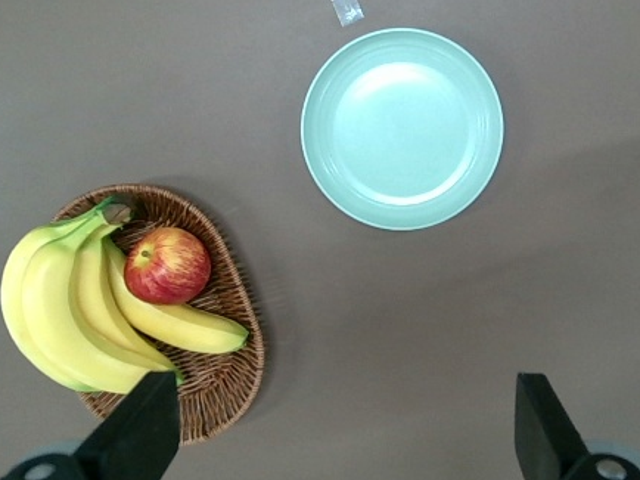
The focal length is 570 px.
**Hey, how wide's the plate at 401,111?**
19.7 centimeters

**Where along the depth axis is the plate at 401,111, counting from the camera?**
57.8 centimeters

